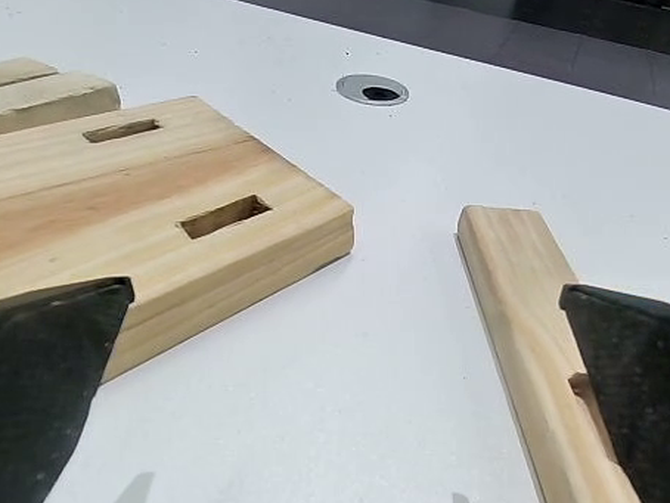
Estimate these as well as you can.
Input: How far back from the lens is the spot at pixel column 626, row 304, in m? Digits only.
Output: 0.075
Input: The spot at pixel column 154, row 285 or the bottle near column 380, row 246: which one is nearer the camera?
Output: not in frame
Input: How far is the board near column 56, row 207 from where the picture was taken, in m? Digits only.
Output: 0.177
